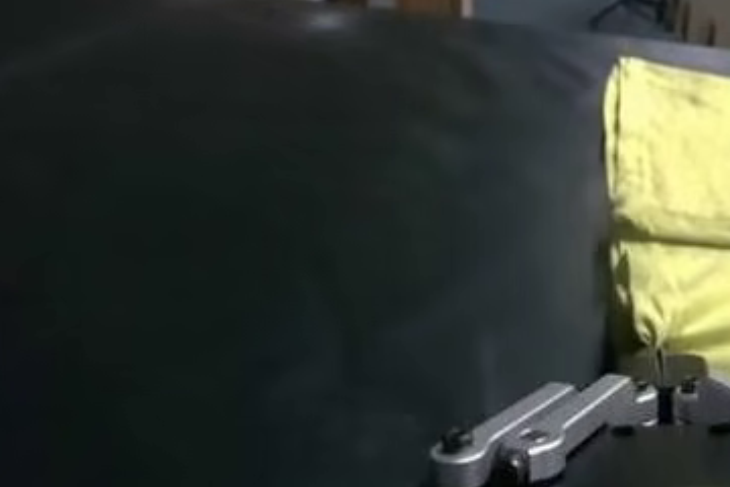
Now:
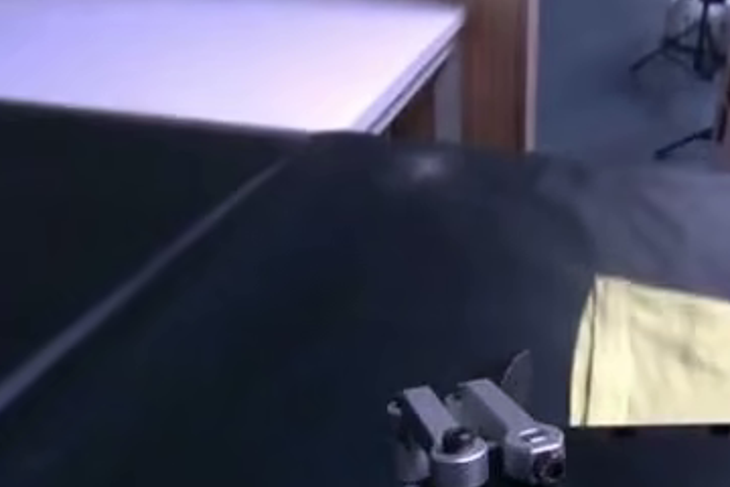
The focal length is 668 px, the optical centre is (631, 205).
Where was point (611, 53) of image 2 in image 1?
[572, 5]
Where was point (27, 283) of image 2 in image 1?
out of view
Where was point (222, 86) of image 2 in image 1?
out of view
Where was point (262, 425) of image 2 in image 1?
[94, 206]
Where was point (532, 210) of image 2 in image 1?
[431, 57]
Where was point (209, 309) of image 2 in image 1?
[55, 117]
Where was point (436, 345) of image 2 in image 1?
[303, 153]
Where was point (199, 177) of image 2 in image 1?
[68, 18]
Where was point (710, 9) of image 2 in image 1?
out of view
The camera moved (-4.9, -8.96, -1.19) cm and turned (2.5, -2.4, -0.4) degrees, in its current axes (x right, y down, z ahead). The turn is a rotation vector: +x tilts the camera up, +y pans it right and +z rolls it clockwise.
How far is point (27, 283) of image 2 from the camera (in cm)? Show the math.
Match in image 1: out of view, so can't triangulate
Estimated depth ≈ 36.8 cm
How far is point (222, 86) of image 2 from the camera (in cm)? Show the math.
Match in image 1: out of view, so can't triangulate
Estimated depth ≈ 65.4 cm
